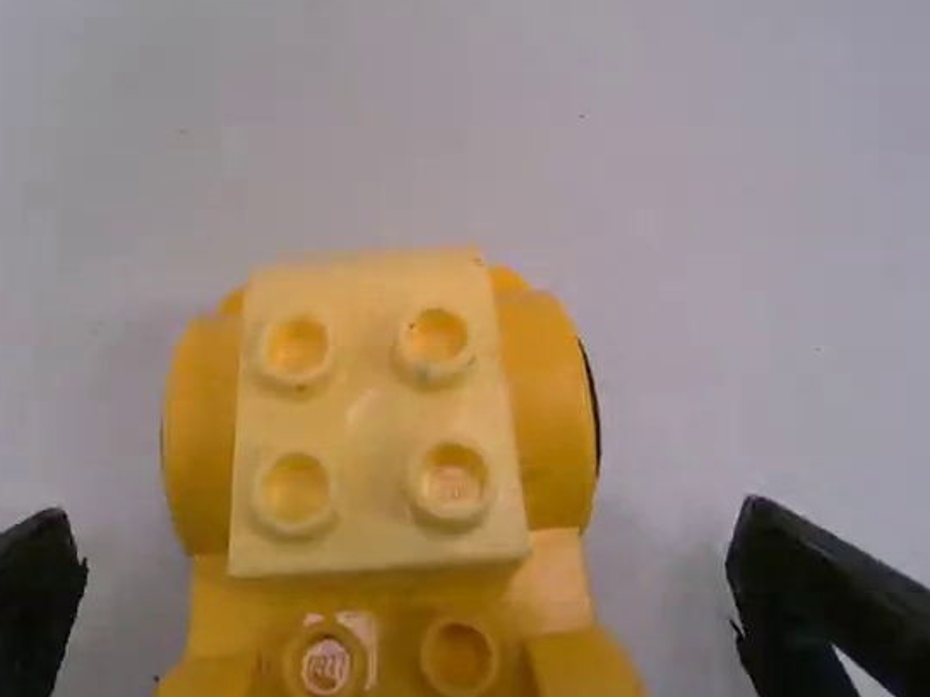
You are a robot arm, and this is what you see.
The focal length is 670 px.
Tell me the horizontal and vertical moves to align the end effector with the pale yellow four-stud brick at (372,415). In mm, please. 4 millimetres left / 26 millimetres up
